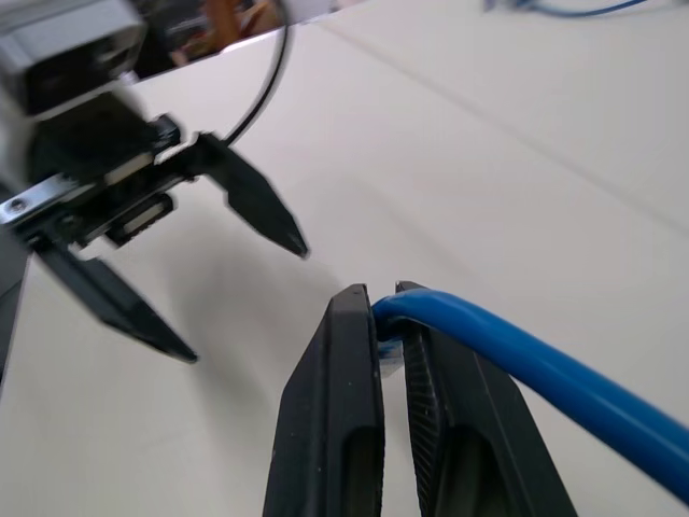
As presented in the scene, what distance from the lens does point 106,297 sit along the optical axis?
0.484ft

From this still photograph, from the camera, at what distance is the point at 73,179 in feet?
0.54

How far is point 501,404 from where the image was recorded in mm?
62

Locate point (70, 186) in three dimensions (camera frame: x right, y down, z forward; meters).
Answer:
(-0.106, -0.030, 0.166)

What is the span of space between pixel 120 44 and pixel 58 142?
0.173 ft

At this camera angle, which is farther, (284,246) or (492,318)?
(284,246)

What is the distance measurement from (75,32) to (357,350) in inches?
4.98

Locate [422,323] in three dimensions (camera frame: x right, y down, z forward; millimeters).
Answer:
(14, 10, 71)

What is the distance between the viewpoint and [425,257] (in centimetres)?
25.3

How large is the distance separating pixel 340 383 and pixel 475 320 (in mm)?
22

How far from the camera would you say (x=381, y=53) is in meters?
0.48

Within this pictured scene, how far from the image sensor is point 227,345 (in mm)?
236

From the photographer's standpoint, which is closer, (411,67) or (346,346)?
(346,346)

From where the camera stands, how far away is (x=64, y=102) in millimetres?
151

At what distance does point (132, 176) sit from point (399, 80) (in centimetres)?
31.7

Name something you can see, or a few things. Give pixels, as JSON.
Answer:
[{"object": "blue cable", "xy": [507, 361]}]

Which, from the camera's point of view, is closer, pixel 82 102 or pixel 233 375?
pixel 82 102

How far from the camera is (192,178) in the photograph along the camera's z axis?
0.21 metres
